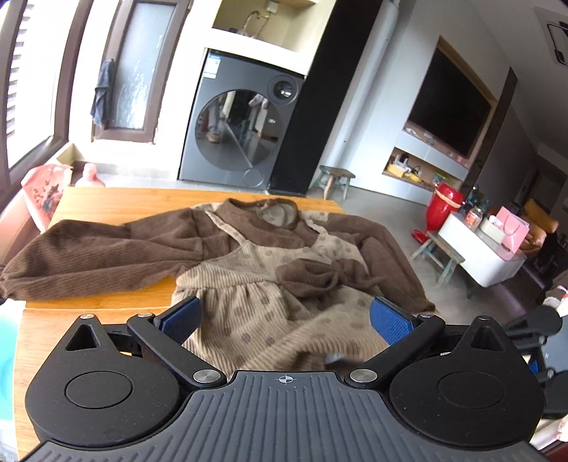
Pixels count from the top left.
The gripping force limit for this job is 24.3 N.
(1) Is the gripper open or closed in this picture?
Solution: The gripper is open, with its two dark jaws apart.
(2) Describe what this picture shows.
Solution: A brown and beige garment is spread on a wooden table in front of an open black gripper, with a front-loading washing machine, stools and a wall-mounted screen in the room behind.
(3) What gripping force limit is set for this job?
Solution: 24.3 N
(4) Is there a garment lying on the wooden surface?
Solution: Yes, there is.
(5) how far away is the wooden table located at x=117, y=199 from the grey washing machine located at x=241, y=124
Solution: 1.21 metres.
